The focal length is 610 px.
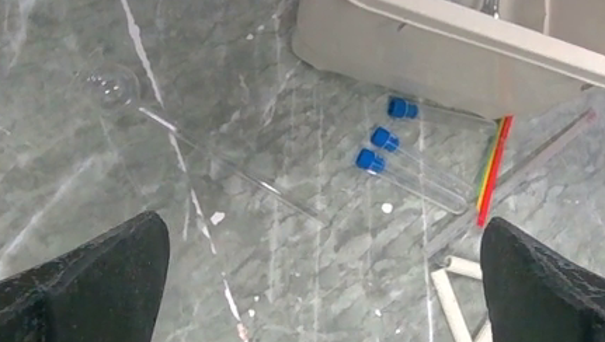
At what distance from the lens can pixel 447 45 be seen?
1.024ft

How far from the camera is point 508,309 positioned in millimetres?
121

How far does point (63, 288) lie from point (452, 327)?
33.7cm

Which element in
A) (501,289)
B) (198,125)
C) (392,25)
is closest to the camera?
(501,289)

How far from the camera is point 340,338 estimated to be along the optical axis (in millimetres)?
378

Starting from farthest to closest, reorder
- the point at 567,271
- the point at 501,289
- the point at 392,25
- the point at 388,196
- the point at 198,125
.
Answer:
the point at 388,196
the point at 198,125
the point at 392,25
the point at 501,289
the point at 567,271

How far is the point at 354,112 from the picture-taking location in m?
0.414

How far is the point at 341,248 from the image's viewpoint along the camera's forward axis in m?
0.391

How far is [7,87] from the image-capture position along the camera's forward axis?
355 millimetres

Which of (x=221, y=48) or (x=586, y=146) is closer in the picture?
(x=221, y=48)

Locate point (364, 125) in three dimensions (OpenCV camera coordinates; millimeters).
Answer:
(43, -31, 414)

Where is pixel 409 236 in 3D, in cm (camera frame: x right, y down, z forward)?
(7.3, 4.4, 40.6)

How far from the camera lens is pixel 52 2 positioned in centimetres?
37.2

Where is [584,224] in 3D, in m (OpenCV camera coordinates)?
(0.216, 0.041, 0.449)

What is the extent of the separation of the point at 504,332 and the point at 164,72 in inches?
11.94

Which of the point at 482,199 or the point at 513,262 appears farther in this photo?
the point at 482,199

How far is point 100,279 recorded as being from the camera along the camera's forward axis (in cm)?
11.1

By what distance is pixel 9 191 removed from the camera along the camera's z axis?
1.129 feet

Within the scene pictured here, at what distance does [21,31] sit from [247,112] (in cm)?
14.0

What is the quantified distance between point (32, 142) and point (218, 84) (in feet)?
0.368

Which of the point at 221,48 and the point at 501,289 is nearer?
the point at 501,289

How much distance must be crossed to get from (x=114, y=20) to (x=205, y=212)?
0.432ft
